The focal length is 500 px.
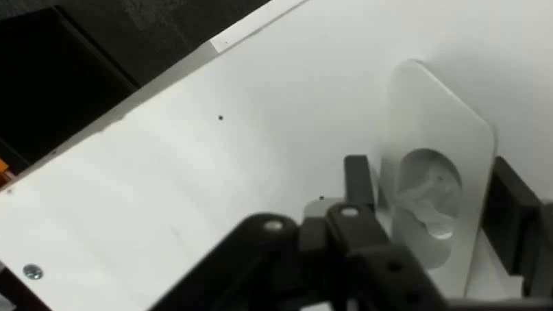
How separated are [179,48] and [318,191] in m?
0.83

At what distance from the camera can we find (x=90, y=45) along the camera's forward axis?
38.44 inches

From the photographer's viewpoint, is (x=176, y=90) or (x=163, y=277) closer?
(x=176, y=90)

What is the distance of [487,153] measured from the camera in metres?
0.15

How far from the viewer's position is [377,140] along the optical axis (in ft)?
0.54

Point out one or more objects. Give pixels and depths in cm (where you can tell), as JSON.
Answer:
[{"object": "translucent packet", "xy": [445, 111], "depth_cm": 15.3}, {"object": "oval window", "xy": [428, 175]}]

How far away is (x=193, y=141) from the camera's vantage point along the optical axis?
0.18 meters

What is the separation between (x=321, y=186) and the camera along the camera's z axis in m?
0.18

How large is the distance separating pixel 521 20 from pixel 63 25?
957 millimetres

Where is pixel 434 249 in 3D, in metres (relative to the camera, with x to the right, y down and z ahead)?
(0.053, 0.031, 0.162)

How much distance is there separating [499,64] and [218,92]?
9.0 cm

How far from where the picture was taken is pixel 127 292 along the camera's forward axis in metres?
0.21

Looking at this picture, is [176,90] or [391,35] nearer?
[391,35]

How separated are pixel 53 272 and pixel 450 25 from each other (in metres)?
0.18

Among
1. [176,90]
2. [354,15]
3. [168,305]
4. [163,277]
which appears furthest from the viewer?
[163,277]

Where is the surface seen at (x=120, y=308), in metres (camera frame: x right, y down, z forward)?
(-0.063, 0.063, 0.215)

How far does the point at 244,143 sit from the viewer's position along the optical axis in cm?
17.5

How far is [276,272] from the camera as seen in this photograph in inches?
4.36
